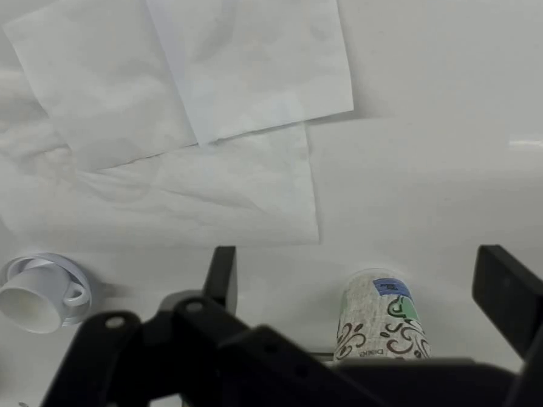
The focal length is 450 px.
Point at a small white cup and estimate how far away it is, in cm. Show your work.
Pixel: (40, 296)
Edge pixels: (14, 324), (66, 272)
Apparent span = √((66 − 14)² + (324 − 272)²) = 74 px
Actual span ≈ 6.6 cm
Distance from the camera = focal length × actual span ÷ apparent span = 450 × 6.6 ÷ 74 = 40.1 cm
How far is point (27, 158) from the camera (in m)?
0.377
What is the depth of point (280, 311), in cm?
44.4
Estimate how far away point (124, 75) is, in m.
0.326
